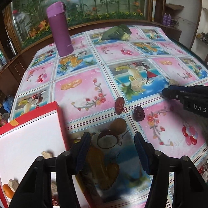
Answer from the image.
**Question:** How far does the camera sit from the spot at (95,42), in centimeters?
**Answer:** 37.3 cm

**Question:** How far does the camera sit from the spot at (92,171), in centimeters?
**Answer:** 11.9 cm

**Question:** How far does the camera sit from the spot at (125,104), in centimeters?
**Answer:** 18.0 cm

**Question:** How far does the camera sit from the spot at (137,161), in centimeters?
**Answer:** 12.0 cm

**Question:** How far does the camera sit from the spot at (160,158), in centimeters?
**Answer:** 6.1 cm

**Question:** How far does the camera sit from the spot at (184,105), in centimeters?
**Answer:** 10.3 cm

